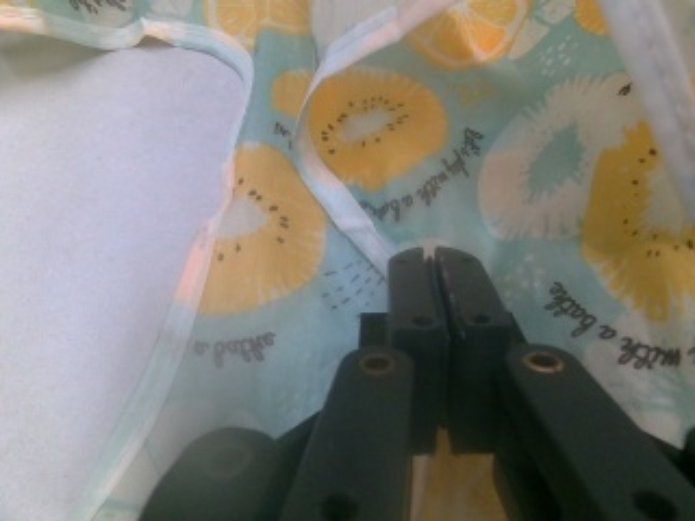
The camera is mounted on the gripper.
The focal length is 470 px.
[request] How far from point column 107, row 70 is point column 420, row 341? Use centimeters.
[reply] 16.0 cm
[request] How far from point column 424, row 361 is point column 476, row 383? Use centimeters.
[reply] 0.9 cm
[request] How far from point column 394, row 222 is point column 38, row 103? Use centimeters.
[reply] 13.9 cm
